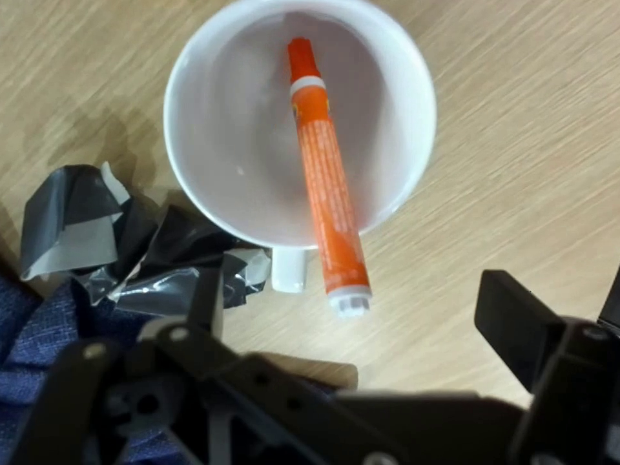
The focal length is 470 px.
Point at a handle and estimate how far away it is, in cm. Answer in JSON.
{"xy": [289, 271], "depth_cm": 19.2}
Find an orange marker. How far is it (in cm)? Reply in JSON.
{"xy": [326, 174], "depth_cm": 16.4}
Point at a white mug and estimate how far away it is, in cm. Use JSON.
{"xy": [252, 142], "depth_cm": 20.5}
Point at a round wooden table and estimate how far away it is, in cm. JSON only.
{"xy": [520, 162], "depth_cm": 25.7}
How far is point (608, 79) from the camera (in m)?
0.234
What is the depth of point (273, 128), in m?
0.218
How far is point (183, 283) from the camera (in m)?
0.255
